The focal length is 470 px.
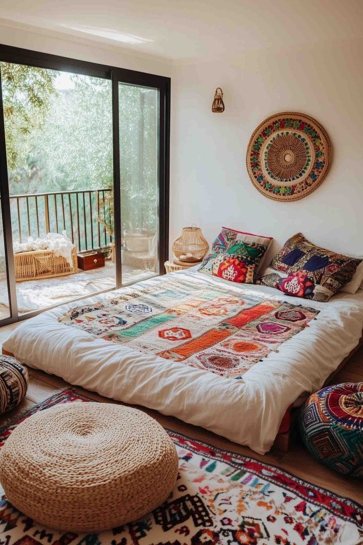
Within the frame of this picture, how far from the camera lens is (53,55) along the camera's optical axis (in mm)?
3830

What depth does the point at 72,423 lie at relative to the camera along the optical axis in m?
2.08

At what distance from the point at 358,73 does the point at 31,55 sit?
2.62m

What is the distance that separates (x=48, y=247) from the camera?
5785 mm

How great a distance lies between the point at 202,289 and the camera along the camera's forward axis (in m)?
3.96

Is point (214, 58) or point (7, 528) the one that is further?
point (214, 58)

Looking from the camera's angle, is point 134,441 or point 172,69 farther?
point 172,69

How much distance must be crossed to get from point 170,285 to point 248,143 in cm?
160

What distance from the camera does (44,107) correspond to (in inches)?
231

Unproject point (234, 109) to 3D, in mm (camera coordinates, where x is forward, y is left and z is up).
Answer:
(4539, -513, 1582)

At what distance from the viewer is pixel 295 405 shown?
246 cm

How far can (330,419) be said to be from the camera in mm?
2166

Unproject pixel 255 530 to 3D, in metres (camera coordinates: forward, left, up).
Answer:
(1.80, -0.29, -1.00)

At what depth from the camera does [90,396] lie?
2.75 meters

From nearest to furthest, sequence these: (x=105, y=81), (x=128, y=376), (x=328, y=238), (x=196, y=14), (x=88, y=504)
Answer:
(x=88, y=504), (x=128, y=376), (x=196, y=14), (x=328, y=238), (x=105, y=81)

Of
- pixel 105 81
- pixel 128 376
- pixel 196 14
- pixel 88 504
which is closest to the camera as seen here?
pixel 88 504

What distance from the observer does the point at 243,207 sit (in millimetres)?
4641

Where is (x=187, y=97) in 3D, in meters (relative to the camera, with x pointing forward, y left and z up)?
(4.85, -0.07, 1.82)

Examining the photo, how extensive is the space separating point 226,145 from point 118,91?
117cm

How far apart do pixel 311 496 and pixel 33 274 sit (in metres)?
4.49

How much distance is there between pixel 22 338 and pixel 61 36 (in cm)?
249

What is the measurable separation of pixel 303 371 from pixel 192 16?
2.44 metres

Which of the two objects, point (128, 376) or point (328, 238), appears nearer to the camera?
point (128, 376)
